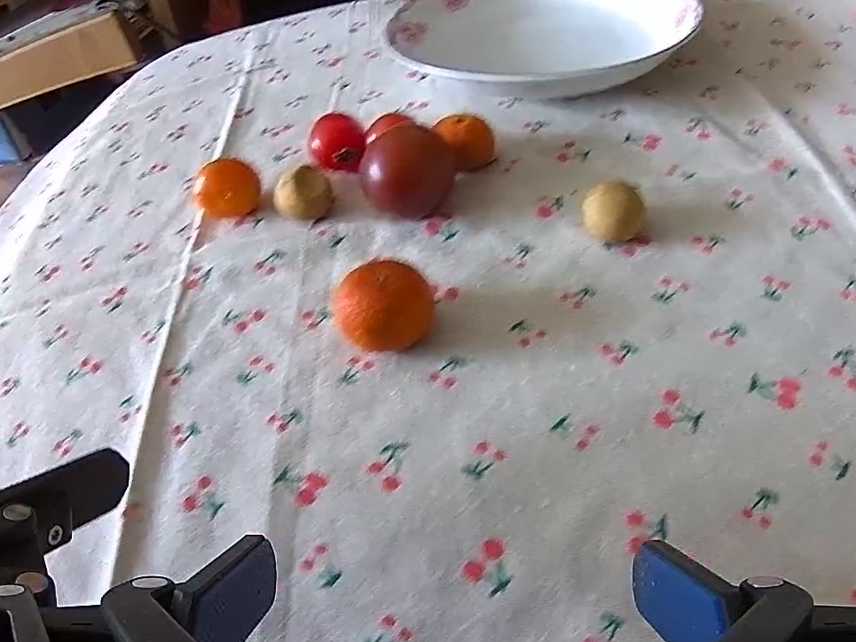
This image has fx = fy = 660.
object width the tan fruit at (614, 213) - 0.025 m
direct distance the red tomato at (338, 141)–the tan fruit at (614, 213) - 0.139 m
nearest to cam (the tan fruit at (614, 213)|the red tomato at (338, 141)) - the tan fruit
